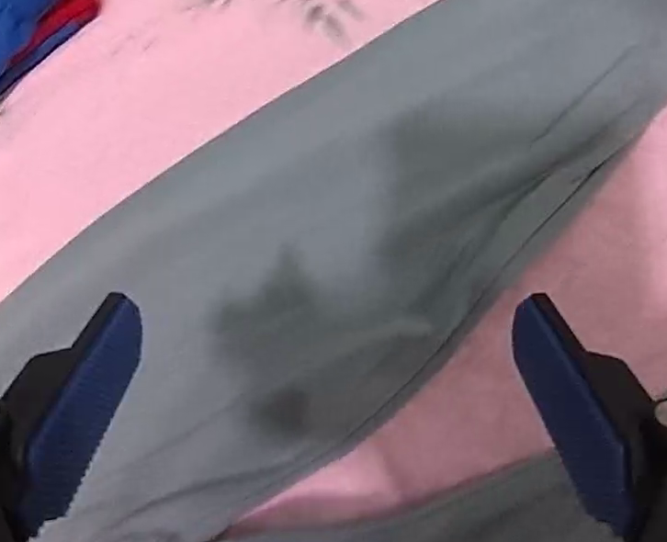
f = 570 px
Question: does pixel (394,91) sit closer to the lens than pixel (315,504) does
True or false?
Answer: False

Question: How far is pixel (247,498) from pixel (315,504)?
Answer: Around 0.9 in

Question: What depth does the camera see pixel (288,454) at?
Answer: Around 7.3 in

